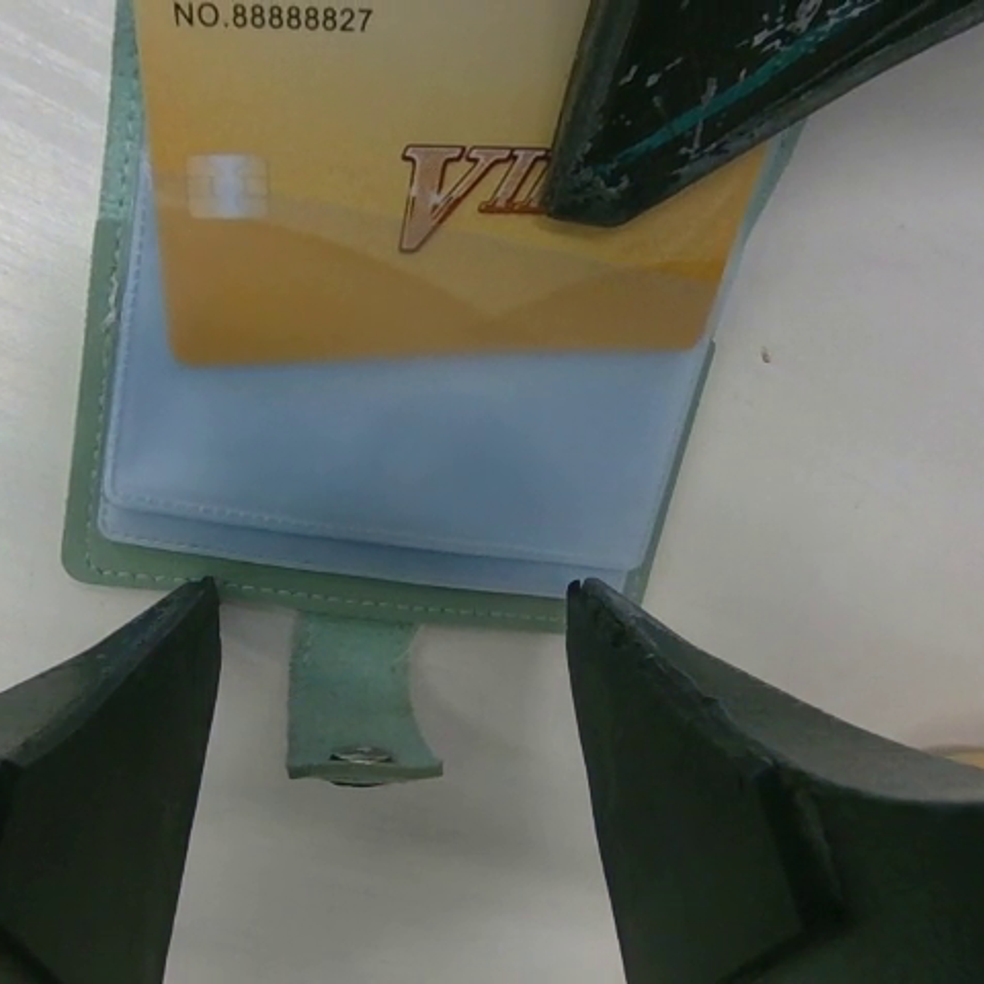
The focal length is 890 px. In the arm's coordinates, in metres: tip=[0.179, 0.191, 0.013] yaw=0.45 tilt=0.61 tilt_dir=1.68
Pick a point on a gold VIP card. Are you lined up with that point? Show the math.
Gold VIP card: pixel (351, 121)
Spot straight below the gripper: (386, 588)
Offset right in the image ~ -0.007 m
Offset up in the image ~ 0.073 m
Image right, in the arm's axes = (cos(yaw), sin(yaw)) = (cos(0.45), sin(0.45)) = (0.900, 0.435)
Image up, in the arm's axes = (-sin(yaw), cos(yaw)) = (-0.435, 0.900)
Move = offset right * image right + offset up * image up = -0.007 * (0.900, 0.435) + 0.073 * (-0.435, 0.900) = (-0.038, 0.063) m
Target = tip + move = (0.179, 0.191) + (-0.038, 0.063) = (0.141, 0.254) m
Distance to move = sqrt((-0.038)**2 + 0.063**2) = 0.074 m
Lined up (within 0.02 m)? 0.074 >= 0.02, so no
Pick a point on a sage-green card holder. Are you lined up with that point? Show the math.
Sage-green card holder: pixel (394, 497)
Spot straight below the gripper: (386, 588)
Offset right in the image ~ 0.002 m
Offset up in the image ~ 0.017 m
Image right, in the arm's axes = (cos(yaw), sin(yaw)) = (cos(0.45), sin(0.45)) = (0.900, 0.435)
Image up, in the arm's axes = (-sin(yaw), cos(yaw)) = (-0.435, 0.900)
Move = offset right * image right + offset up * image up = 0.002 * (0.900, 0.435) + 0.017 * (-0.435, 0.900) = (-0.006, 0.016) m
Target = tip + move = (0.179, 0.191) + (-0.006, 0.016) = (0.173, 0.207) m
Distance to move = sqrt((-0.006)**2 + 0.016**2) = 0.017 m
Lined up (within 0.02 m)? 0.017 < 0.02, so yes
